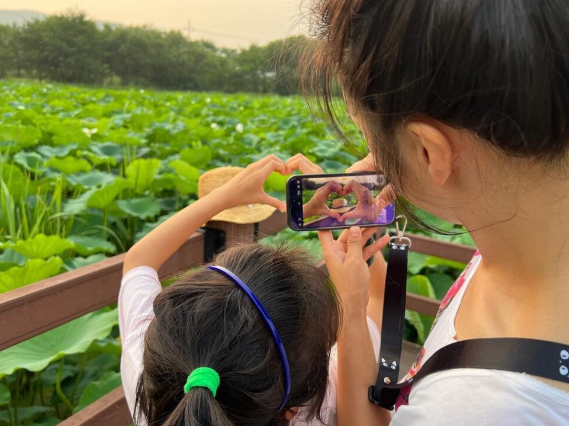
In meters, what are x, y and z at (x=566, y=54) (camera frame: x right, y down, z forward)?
(0.23, -0.13, 0.37)

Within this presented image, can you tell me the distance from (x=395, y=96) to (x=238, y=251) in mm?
339

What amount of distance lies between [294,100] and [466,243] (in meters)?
12.7

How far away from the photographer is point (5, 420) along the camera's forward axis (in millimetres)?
1339

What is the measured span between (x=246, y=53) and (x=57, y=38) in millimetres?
11598

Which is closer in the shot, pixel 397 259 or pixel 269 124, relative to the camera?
pixel 397 259

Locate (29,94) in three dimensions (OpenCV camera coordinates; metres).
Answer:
(-5.07, -2.35, 9.18)

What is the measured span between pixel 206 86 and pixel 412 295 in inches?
1231

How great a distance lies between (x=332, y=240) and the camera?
0.78 metres

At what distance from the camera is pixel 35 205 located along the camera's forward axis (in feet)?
7.21

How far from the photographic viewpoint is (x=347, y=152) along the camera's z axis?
12.7 ft

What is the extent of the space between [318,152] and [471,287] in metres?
3.02

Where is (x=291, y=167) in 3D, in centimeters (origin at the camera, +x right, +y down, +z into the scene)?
(1, -9, 92)

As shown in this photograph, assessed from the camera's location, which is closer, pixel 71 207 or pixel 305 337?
pixel 305 337

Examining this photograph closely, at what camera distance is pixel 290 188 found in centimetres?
76

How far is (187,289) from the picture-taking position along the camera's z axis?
1.98 ft

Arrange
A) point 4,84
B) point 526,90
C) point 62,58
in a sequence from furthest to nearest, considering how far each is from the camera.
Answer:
point 62,58 > point 4,84 > point 526,90

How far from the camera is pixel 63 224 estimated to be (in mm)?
2018

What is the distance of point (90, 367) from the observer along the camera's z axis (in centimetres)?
149

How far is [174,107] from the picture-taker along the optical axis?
8026 millimetres

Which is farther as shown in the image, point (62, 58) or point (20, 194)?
point (62, 58)

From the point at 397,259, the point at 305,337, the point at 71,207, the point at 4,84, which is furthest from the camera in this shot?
the point at 4,84

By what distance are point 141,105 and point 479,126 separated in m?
8.45
